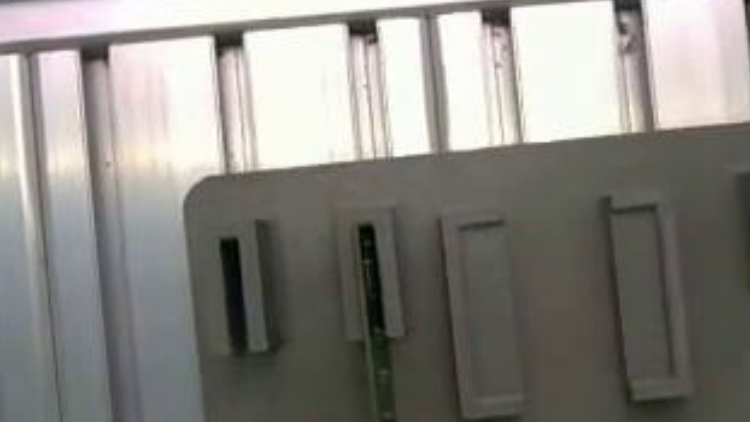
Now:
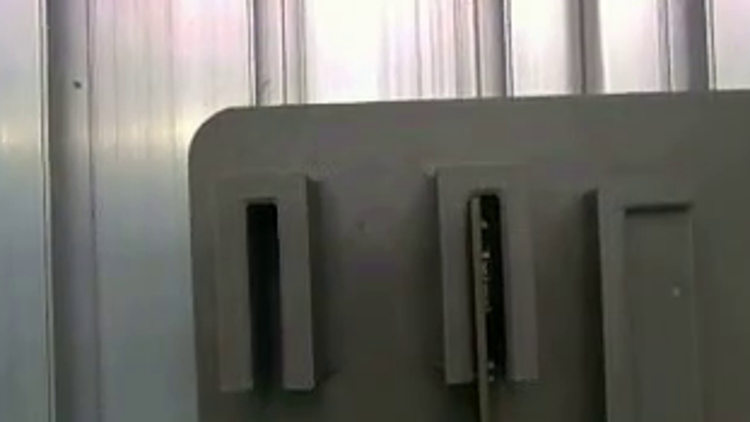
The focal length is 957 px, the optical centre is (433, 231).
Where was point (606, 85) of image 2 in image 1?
[451, 142]
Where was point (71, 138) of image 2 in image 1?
[106, 200]
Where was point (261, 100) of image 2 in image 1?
[229, 167]
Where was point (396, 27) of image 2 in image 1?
[313, 114]
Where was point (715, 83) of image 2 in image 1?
[525, 137]
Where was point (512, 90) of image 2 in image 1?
[391, 149]
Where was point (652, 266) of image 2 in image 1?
[479, 261]
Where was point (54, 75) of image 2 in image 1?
[92, 160]
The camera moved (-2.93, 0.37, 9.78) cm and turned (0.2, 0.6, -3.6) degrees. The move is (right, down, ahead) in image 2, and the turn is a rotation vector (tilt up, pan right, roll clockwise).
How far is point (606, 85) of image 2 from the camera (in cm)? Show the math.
Match in image 1: (451, 142)
Lens distortion: small
Without the rotation = (451, 142) rotated by (-0.2, -0.6, 3.6) degrees = (446, 146)
Shift in x = 446 - 606 = -160 px
Pixels from centre = 446 - 433 = 13 px
Depth = (focal length · move right - pixels from centre · move ahead) / shift = (957 · (-2.93) - 13 · 9.78) / (-160) = (-2804.01 - 127.14) / (-160) = -2931.15 / (-160) = 18.3 cm
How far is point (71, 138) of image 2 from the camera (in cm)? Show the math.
Match in image 1: (106, 200)
Lens distortion: small
Without the rotation = (106, 200) rotated by (-0.2, -0.6, 3.6) degrees = (97, 182)
Shift in y = 182 - 138 = 44 px
Pixels from centre = 182 - 231 = -49 px
Depth = (focal length · move down - pixels from centre · move ahead) / shift = (957 · 0.37 - (-49) · 9.78) / 44 = (354.09 - (-479.22)) / 44 = 833.31 / 44 = 18.9 cm
